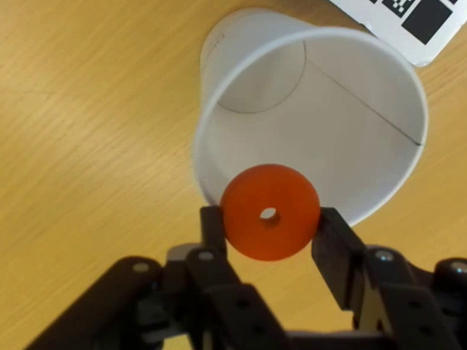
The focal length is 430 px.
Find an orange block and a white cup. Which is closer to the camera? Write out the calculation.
Orange block: at (272, 241), depth ≈ 16.2 cm
White cup: at (361, 79), depth ≈ 19.9 cm
Compare the depths: 16.2 < 19.9
Closer to the camera: orange block
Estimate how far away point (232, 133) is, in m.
0.255
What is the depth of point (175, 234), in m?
0.322
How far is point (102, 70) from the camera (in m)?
0.249
